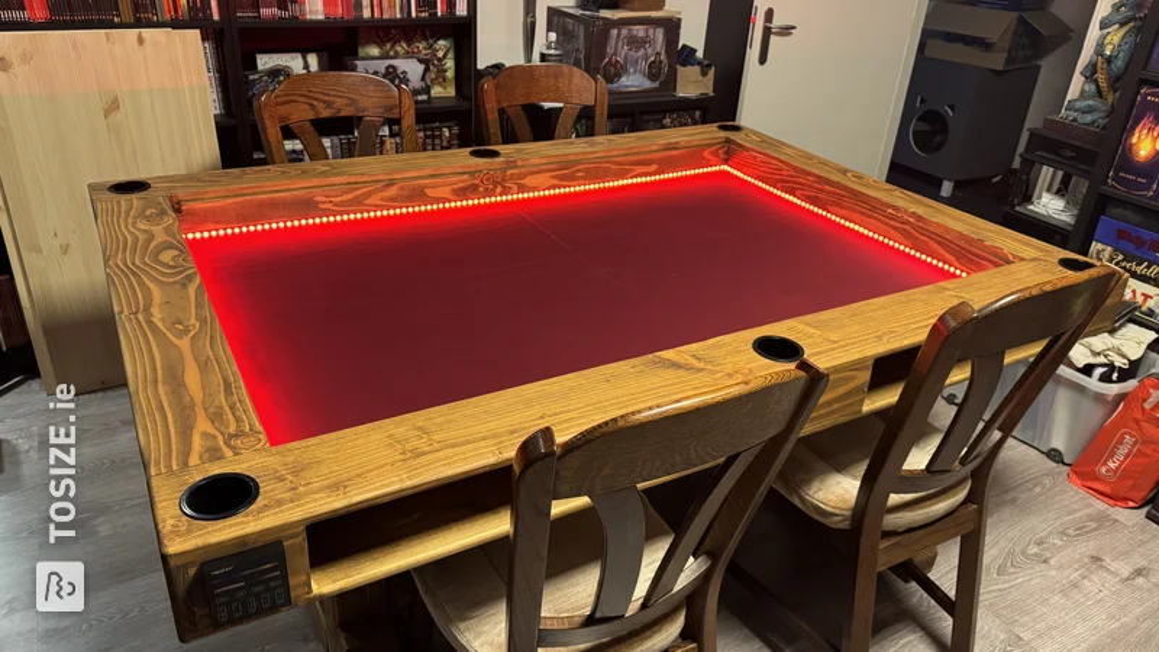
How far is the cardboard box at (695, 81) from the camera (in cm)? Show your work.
Edge pixels: (676, 81), (713, 81)
Real span: about 16.1 cm
Span in the image = 713 - 676 = 37 px
Focal length: about 830 px
Depth = focal length * real span / span in the image = 830 * 16.1 / 37 = 361.2 cm
